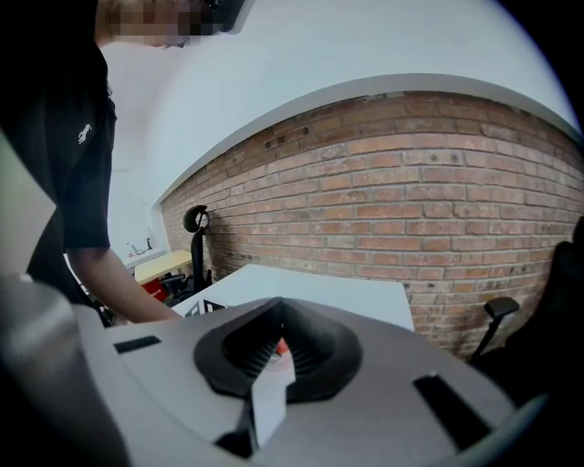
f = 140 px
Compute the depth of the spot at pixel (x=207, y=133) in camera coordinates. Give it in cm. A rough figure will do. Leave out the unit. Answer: 55
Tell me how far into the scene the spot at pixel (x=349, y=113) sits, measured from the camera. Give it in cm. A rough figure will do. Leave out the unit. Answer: 38
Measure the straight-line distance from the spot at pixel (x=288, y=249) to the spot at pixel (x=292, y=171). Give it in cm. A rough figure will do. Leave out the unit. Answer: 35
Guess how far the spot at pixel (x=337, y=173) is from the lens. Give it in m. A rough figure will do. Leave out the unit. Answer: 0.47
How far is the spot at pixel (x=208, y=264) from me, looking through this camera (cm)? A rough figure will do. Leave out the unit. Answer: 110
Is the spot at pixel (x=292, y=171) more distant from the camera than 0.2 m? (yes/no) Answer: Yes
